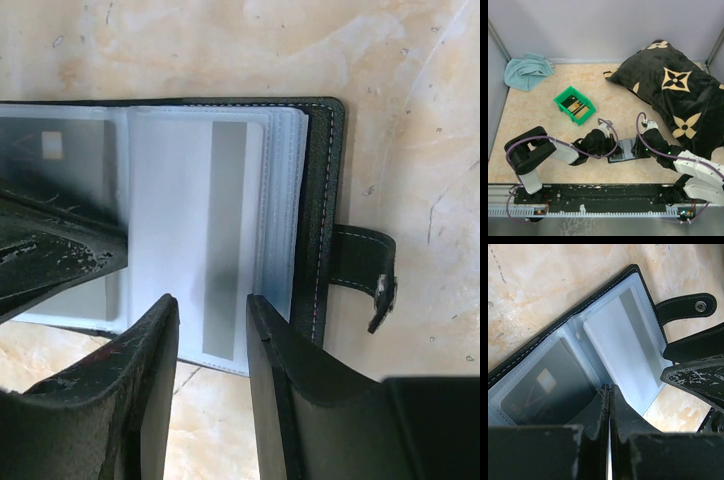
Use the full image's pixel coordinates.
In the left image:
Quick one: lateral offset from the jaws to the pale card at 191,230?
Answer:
0.8 centimeters to the left
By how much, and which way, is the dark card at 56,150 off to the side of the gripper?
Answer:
6.5 centimeters to the left
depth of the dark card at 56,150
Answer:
approx. 17.7 centimeters
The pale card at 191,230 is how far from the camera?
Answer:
approx. 15.9 centimeters
